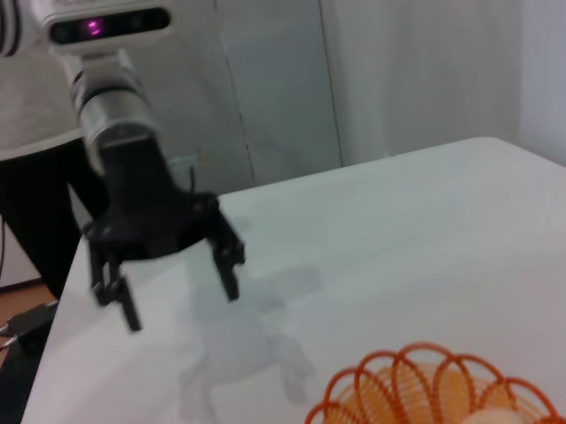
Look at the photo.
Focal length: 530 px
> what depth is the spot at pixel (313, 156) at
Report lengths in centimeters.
186.1 centimeters or so.
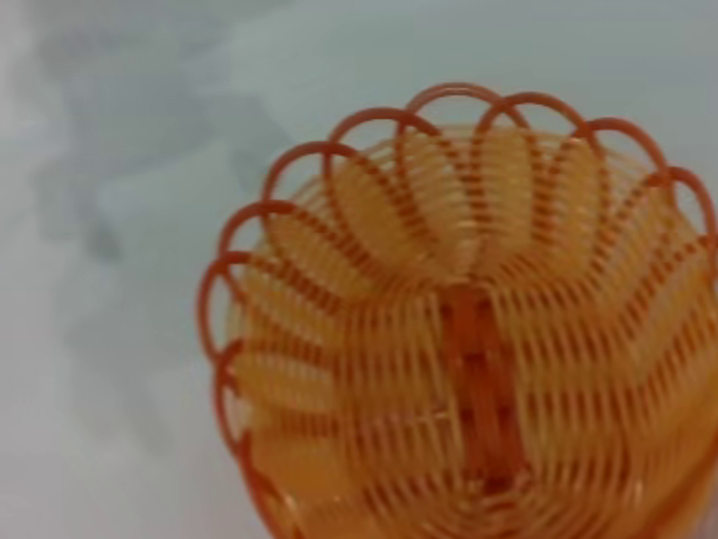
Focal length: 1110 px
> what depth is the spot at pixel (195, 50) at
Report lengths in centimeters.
52.8 centimeters or so.
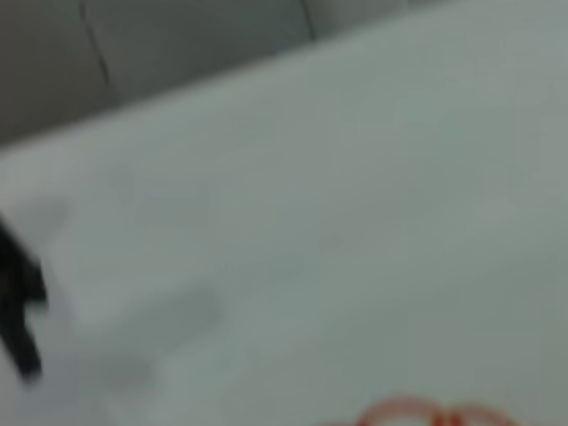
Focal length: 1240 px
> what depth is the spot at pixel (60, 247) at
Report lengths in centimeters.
69.9 centimeters or so.
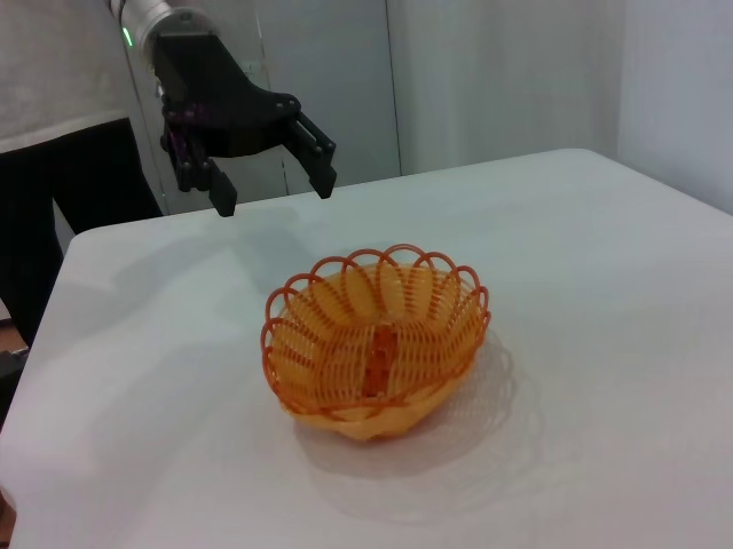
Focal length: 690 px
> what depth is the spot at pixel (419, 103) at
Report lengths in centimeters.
161.0 centimeters or so.
